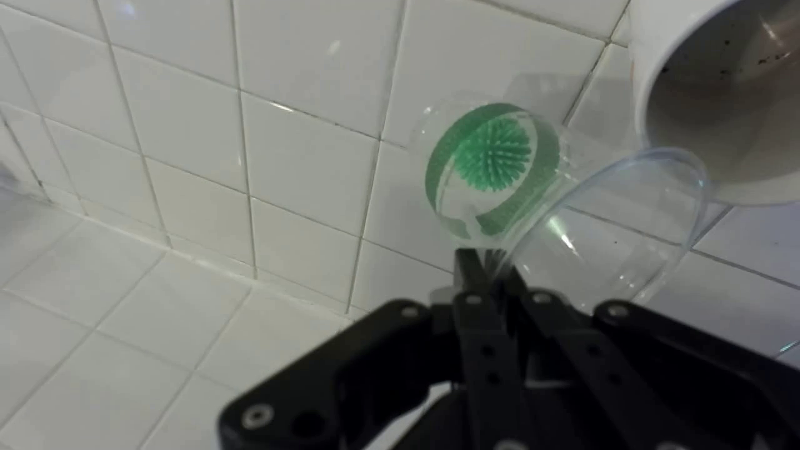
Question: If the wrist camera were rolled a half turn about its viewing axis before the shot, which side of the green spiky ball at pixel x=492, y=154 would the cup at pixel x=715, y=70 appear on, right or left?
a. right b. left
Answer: b

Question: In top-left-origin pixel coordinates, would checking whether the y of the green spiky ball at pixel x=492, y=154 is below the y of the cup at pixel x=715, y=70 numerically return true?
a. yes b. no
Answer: b

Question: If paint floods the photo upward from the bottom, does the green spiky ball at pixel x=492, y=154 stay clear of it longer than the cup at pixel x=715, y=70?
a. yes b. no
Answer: b

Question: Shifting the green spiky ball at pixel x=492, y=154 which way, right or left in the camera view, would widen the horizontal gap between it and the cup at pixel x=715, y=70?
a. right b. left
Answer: b

